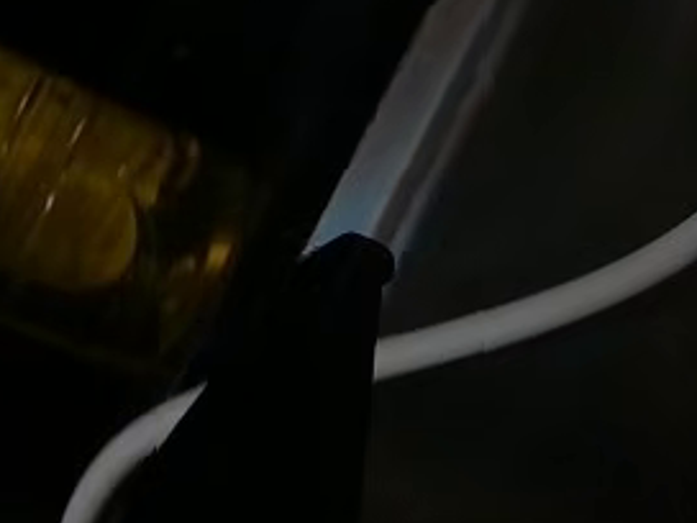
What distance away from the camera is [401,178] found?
1.065 feet

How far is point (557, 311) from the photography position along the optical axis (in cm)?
29.0

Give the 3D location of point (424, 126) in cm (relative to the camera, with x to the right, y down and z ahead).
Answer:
(2.4, -4.2, 32.4)

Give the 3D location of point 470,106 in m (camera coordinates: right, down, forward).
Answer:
(0.038, -0.049, 0.324)

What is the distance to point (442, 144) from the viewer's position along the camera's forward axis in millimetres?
326

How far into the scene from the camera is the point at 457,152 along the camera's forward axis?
1.067ft

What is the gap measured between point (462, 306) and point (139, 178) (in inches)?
4.60

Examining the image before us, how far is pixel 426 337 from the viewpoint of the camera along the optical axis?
0.294 metres

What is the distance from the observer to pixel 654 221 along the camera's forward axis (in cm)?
32.0

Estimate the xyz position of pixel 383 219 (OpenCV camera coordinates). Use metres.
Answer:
(0.011, -0.013, 0.325)

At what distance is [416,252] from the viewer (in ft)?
1.057

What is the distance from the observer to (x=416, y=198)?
32.6cm

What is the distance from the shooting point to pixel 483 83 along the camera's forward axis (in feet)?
1.062
